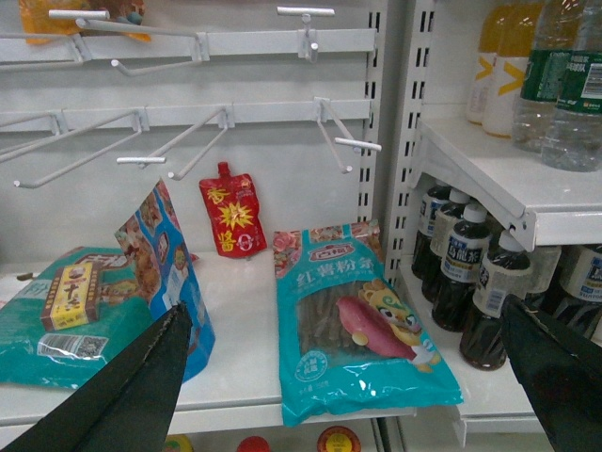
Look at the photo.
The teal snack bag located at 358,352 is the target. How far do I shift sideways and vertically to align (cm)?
right by 5.3 cm, down by 28.0 cm
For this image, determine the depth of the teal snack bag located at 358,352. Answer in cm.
45.3 cm
